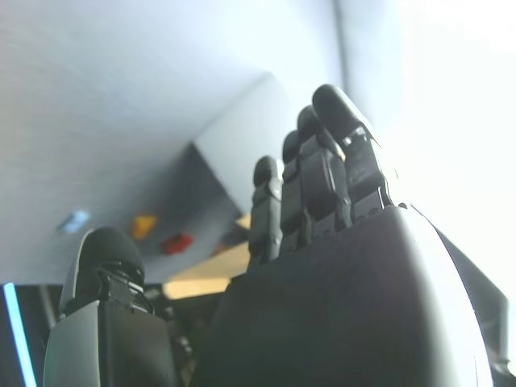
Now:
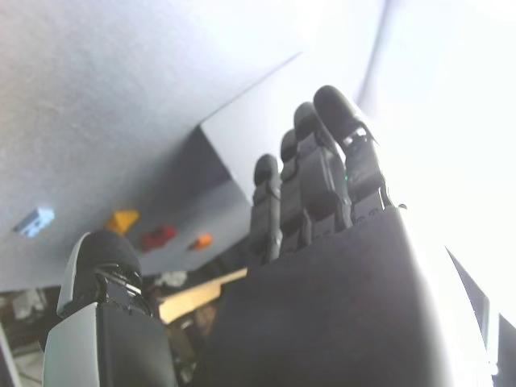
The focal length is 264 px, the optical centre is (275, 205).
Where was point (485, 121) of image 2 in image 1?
[446, 111]
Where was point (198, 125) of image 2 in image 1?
[191, 140]
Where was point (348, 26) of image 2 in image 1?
[308, 48]
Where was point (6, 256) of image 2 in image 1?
[53, 252]
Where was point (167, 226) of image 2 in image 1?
[184, 232]
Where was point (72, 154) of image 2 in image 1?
[96, 167]
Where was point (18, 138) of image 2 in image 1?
[57, 155]
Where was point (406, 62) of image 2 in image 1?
[370, 70]
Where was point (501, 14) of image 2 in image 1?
[425, 18]
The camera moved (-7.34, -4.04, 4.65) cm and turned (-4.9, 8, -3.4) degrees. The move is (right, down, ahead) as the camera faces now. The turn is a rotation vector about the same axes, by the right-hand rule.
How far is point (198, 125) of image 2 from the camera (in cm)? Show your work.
In image 1: (191, 140)
Lens distortion: small
With the camera's turn undone = (191, 140) rotated by (4.9, -8, 3.4) degrees = (150, 104)
Disparity in x = 150 - 198 = -48 px
Pixels from centre = 150 - 275 = -125 px
Depth = (focal length * move right - pixels from centre * move ahead) / disparity = (264 * (-7.34) - (-125) * 4.65) / (-48) = (-1937.76 - (-581.25)) / (-48) = -1356.51 / (-48) = 28.3 cm
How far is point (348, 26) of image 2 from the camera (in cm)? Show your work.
In image 1: (308, 48)
Lens distortion: small
With the camera's turn undone = (308, 48) rotated by (4.9, -8, 3.4) degrees = (282, 19)
Disparity in x = 282 - 348 = -66 px
Pixels from centre = 282 - 275 = 7 px
Depth = (focal length * move right - pixels from centre * move ahead) / disparity = (264 * (-7.34) - 7 * 4.65) / (-66) = (-1937.76 - 32.55) / (-66) = -1970.31 / (-66) = 29.9 cm
